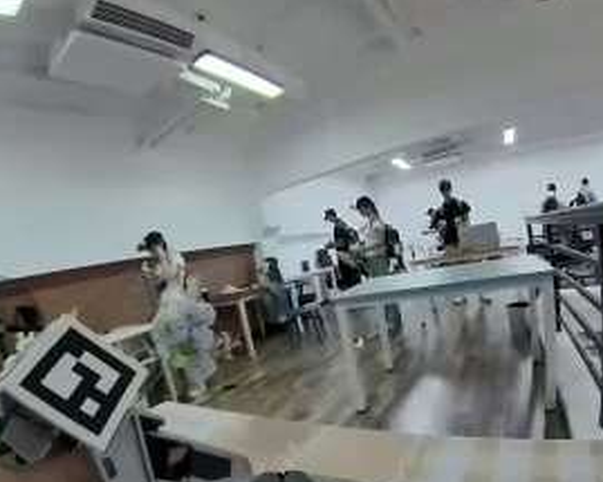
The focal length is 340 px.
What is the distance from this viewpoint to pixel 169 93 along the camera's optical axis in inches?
140.91

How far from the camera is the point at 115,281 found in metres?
3.06

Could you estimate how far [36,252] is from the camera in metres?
2.51

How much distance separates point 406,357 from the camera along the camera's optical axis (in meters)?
2.69

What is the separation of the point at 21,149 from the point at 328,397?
3.40m

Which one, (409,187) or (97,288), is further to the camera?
(409,187)

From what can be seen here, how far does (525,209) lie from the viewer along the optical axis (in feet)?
15.44

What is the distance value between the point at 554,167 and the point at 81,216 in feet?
19.81

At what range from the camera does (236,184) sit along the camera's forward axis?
4.79 metres

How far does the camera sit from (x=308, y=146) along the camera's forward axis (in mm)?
4589

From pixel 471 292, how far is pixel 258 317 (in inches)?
140.83

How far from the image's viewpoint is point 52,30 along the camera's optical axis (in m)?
2.17

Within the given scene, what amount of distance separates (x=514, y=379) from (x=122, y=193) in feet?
12.56

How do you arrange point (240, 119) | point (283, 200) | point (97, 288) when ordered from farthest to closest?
1. point (283, 200)
2. point (240, 119)
3. point (97, 288)

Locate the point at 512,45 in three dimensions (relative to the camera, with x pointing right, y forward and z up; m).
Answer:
(2.305, 3.330, 2.242)

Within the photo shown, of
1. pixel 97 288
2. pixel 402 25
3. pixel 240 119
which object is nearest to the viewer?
pixel 97 288

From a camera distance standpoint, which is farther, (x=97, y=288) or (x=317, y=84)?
(x=317, y=84)

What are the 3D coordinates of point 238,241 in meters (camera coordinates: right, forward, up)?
(-0.858, 4.629, 0.012)

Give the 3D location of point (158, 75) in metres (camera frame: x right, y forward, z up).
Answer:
(-1.132, 2.581, 1.387)

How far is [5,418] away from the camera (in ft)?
0.44

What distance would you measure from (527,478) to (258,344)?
4.19 metres

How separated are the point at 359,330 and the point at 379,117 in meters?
2.59
